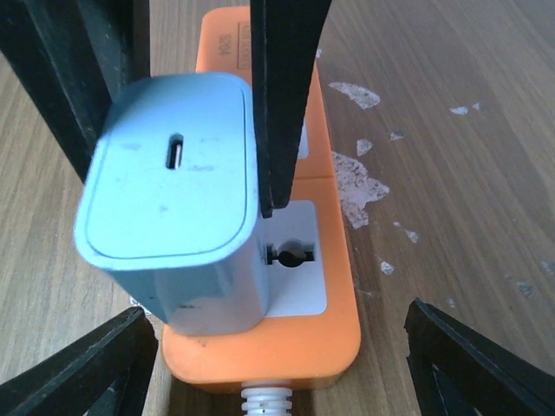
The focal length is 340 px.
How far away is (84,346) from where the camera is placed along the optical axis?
6.8cm

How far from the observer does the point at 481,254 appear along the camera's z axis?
0.425 feet

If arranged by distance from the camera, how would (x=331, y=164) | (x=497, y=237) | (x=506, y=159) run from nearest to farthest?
(x=331, y=164), (x=497, y=237), (x=506, y=159)

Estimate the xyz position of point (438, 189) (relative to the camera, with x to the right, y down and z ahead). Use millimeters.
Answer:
(68, -9, 145)

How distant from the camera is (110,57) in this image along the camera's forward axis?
2.76 inches

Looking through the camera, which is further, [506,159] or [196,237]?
[506,159]

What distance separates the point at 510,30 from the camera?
0.682 ft

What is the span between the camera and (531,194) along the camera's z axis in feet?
0.47

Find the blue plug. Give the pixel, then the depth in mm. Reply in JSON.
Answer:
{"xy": [173, 182], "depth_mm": 53}

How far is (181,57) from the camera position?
0.615ft

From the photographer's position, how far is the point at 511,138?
0.16 m

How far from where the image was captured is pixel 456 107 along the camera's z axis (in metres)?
0.17

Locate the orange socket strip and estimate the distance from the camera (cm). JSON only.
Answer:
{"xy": [336, 334], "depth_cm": 8.1}

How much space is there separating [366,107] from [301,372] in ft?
0.44

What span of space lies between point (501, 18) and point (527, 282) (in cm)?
18.1

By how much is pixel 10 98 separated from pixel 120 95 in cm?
15.0

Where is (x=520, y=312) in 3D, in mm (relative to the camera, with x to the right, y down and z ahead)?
(85, 36, 118)

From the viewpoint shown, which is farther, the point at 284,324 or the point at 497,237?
the point at 497,237

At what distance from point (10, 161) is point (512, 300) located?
8.29 inches
